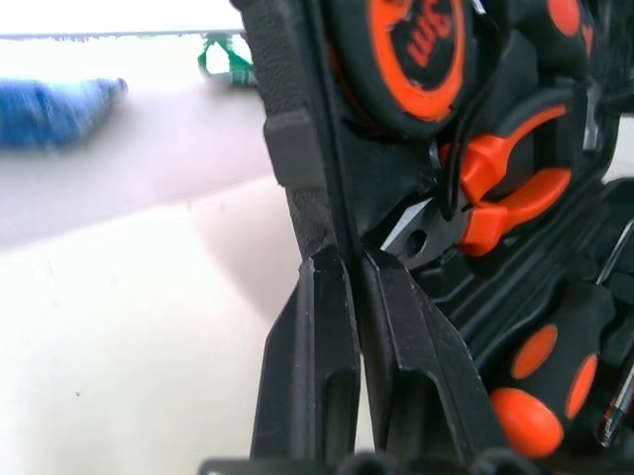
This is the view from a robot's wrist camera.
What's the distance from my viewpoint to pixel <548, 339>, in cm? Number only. 13.3
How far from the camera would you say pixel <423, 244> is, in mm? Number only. 123
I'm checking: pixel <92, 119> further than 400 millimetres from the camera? no
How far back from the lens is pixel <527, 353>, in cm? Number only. 13.0
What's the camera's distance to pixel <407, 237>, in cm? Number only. 11.6
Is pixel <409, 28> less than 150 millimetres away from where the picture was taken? yes
